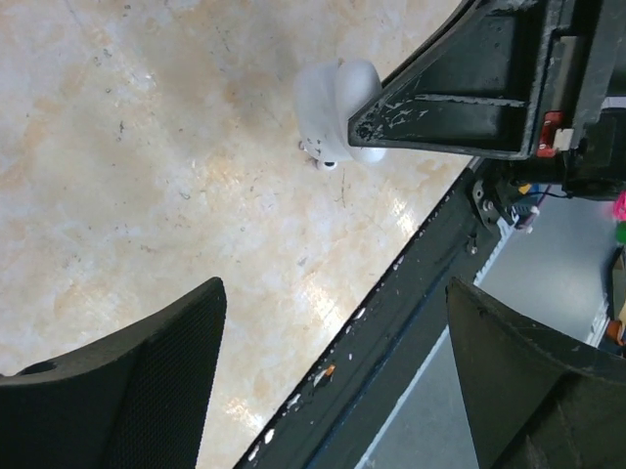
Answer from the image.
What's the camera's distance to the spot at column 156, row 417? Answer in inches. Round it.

4 inches

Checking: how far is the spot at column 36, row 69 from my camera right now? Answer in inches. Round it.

8 inches

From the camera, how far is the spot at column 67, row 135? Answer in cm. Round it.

23 centimeters

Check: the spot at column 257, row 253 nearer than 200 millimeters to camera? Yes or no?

no

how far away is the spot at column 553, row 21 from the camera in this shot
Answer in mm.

154 millimeters

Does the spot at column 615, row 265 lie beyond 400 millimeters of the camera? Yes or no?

yes

